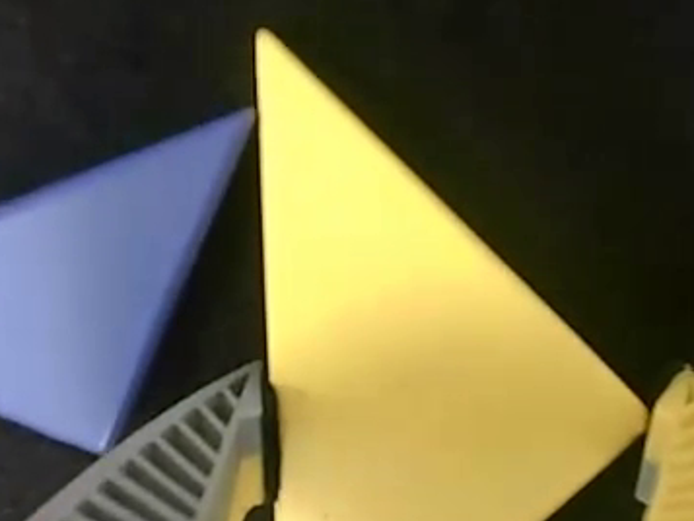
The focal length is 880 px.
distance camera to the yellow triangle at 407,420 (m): 0.119
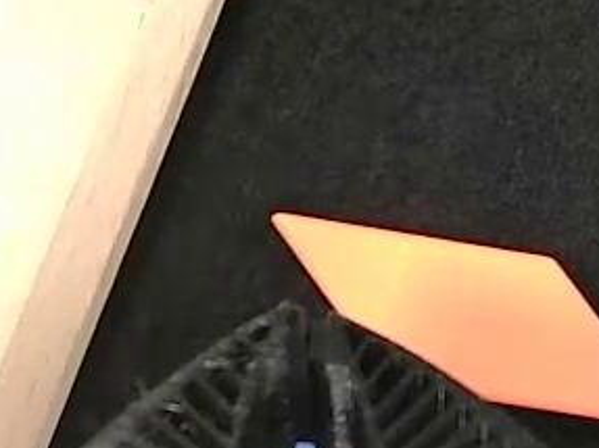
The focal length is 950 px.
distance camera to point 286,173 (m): 0.166
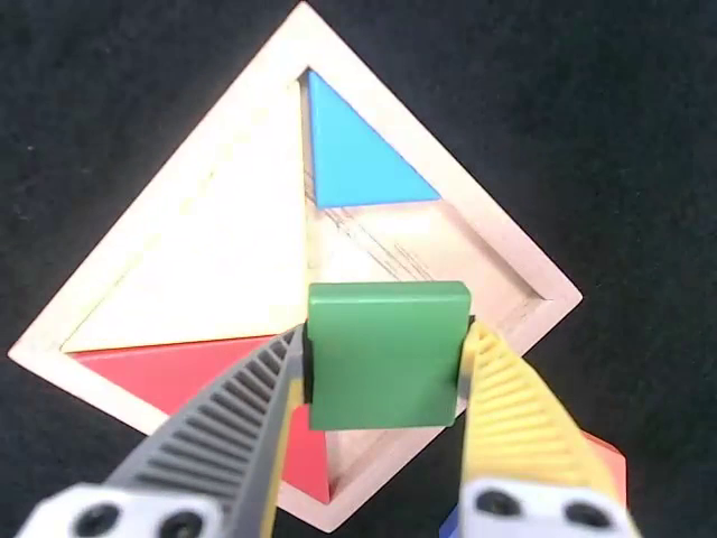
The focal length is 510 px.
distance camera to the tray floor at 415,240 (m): 0.156
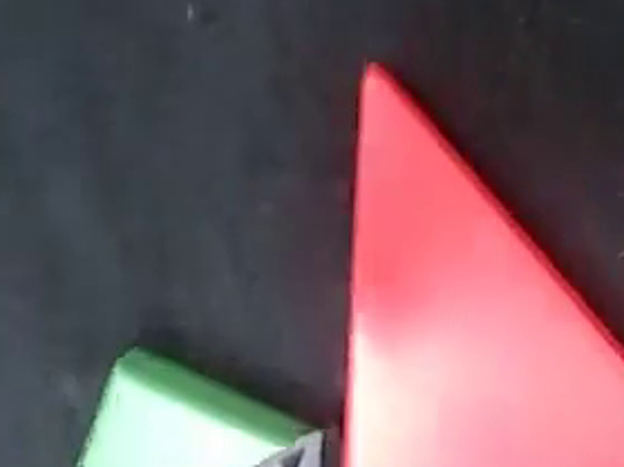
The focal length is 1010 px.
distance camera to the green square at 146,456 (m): 0.151
